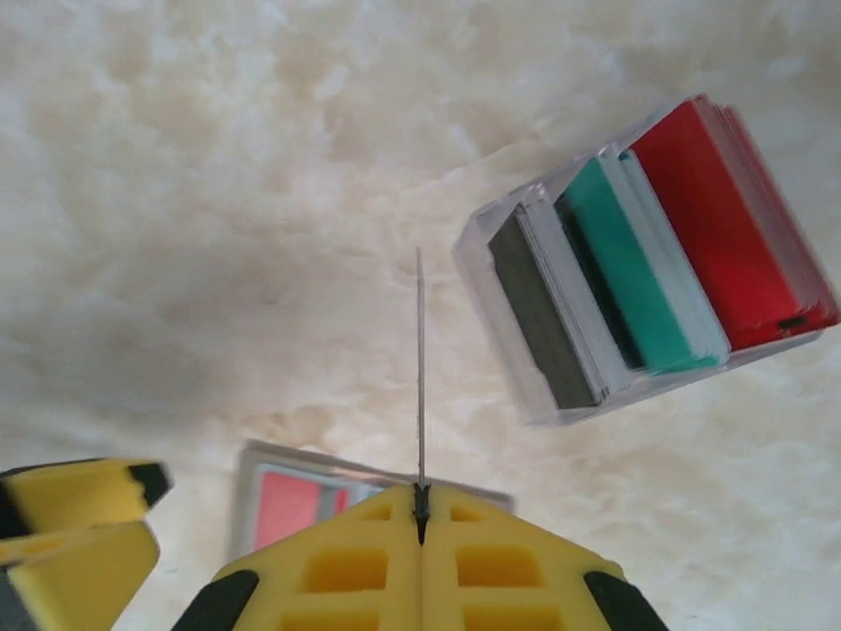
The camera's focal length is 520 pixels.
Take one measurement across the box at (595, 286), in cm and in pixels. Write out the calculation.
Physical size ≈ 13.9 cm
Opposite edges: (492, 333), (783, 202)
Apparent size = √((783 - 492)² + (333 - 202)²) = 319 px
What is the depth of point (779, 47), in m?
0.25
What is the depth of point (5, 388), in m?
0.36
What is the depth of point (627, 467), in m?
0.26
